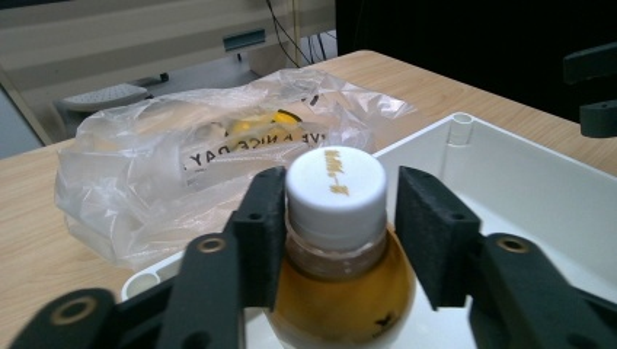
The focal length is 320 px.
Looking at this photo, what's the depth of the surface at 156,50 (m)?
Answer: 1.312 m.
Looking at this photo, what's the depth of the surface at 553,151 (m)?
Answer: 0.239 m.
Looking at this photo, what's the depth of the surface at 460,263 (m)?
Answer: 0.072 m.
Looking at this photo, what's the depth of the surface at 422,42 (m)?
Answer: 1.479 m.
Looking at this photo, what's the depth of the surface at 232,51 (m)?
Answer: 1.500 m.
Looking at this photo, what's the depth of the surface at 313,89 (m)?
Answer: 0.352 m.
